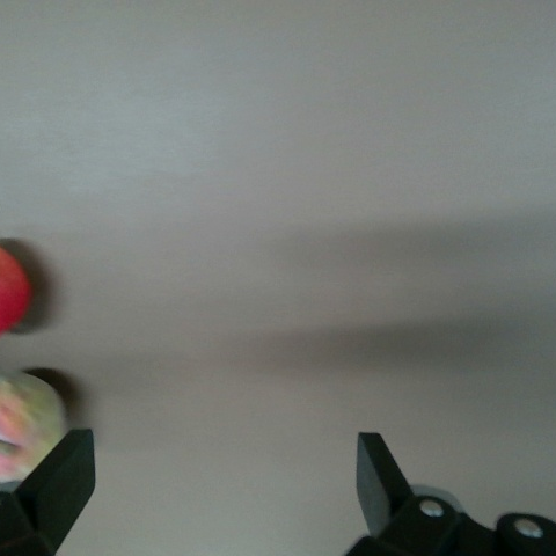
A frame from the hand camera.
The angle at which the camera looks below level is 77°.
